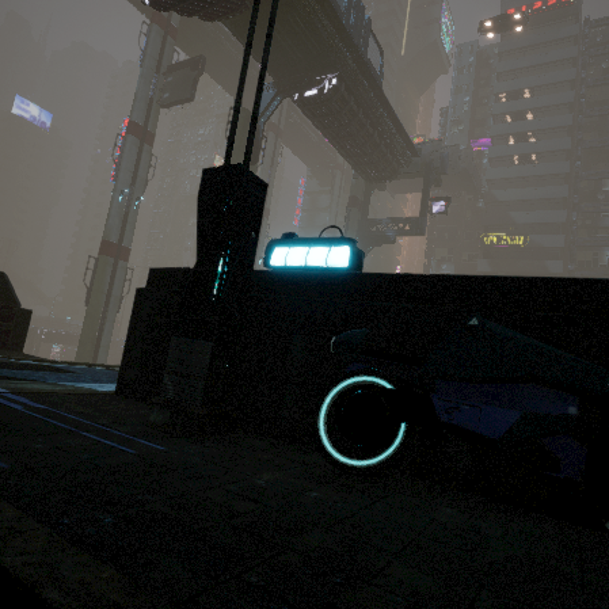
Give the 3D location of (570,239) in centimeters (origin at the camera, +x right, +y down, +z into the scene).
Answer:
(3114, -772, 5162)

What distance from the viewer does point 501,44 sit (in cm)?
5775

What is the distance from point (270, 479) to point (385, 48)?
266ft

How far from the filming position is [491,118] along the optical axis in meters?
59.0

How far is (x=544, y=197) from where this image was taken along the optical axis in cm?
5168

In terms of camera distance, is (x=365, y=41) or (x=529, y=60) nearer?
(x=365, y=41)

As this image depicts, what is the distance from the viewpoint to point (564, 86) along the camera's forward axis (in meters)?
53.2

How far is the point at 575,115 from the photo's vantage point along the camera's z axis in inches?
2125

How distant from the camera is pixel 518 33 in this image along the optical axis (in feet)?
188

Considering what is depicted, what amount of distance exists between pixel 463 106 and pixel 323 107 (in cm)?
4350

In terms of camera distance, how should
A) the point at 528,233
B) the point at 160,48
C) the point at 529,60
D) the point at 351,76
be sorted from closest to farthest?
the point at 351,76 < the point at 160,48 < the point at 528,233 < the point at 529,60

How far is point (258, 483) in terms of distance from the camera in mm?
3175

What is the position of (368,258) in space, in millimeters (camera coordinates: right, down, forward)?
(9670, -7156, 66640)

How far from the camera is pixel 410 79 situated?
74.3m

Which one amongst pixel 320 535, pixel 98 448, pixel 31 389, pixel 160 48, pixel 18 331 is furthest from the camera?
pixel 160 48

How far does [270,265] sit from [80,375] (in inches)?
205

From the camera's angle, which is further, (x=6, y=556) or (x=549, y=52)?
(x=549, y=52)

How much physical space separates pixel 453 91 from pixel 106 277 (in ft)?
180

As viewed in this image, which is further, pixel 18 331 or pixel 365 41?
pixel 365 41

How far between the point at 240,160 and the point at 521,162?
42.9 metres

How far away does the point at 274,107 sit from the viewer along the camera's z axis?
25176 mm

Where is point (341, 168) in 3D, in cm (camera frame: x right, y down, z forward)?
(491, -1857, 5899)

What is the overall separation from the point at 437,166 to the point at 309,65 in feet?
60.3
